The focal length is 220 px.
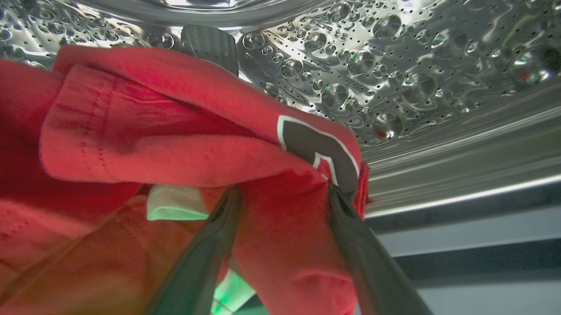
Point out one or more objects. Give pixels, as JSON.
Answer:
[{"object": "red clothes", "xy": [145, 131]}]

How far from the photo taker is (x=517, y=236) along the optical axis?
15.9 cm
